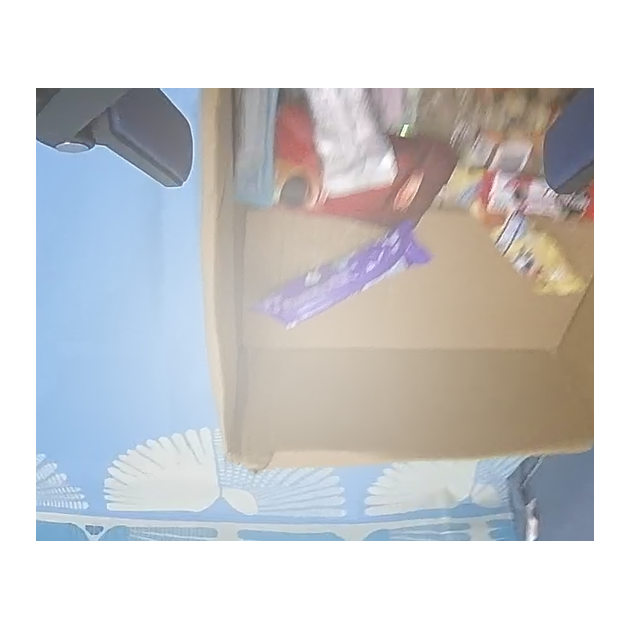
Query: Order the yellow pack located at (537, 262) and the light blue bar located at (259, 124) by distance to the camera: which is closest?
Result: the light blue bar
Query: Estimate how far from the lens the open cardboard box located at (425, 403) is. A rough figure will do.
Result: 43cm
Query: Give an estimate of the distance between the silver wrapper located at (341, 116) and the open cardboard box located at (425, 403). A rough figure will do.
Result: 23cm
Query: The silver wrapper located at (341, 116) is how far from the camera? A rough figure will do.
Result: 29cm
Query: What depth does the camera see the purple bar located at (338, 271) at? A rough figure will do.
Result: 39cm
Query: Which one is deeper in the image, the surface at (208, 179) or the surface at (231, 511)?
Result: the surface at (231, 511)
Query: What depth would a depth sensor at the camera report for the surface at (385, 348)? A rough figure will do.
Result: 46cm
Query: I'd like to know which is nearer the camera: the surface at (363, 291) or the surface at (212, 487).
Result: the surface at (363, 291)
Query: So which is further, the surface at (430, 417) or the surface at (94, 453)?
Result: the surface at (94, 453)
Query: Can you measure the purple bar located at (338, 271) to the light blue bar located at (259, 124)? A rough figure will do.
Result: 12cm
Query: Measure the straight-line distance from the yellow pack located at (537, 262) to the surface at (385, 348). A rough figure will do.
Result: 14cm
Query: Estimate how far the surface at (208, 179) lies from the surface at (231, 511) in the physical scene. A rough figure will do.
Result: 50cm
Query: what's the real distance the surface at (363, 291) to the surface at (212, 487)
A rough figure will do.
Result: 32cm
